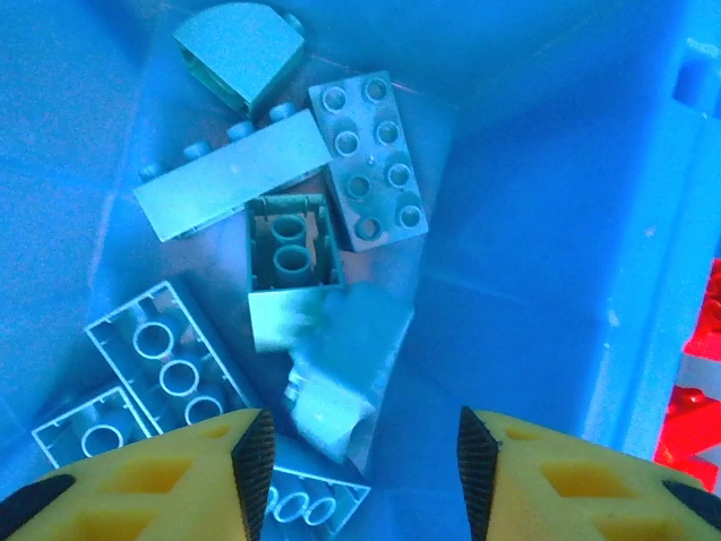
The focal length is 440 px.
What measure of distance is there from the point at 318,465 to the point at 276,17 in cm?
15.1

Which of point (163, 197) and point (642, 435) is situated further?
point (163, 197)

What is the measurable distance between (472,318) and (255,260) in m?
0.075

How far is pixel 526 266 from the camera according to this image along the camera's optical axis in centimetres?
11.6

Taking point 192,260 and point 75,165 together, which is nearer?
point 75,165

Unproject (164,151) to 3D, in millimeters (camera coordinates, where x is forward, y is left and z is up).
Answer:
(167, 75, 46)

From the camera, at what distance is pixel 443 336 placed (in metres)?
0.152

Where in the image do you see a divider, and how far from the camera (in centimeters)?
[666, 282], 9.0 centimeters

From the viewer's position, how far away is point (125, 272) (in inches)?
6.60

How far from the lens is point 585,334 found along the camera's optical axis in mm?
92

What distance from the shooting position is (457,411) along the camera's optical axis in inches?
5.07

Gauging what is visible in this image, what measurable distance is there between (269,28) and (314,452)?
5.67 inches

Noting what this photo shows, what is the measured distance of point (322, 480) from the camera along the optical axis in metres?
0.149

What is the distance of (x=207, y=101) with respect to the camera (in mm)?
168

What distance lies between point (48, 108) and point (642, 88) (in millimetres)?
141

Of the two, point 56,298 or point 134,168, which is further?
point 134,168

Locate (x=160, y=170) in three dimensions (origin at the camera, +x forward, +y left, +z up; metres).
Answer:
(0.143, 0.066, 0.033)

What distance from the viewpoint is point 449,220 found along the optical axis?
0.170m
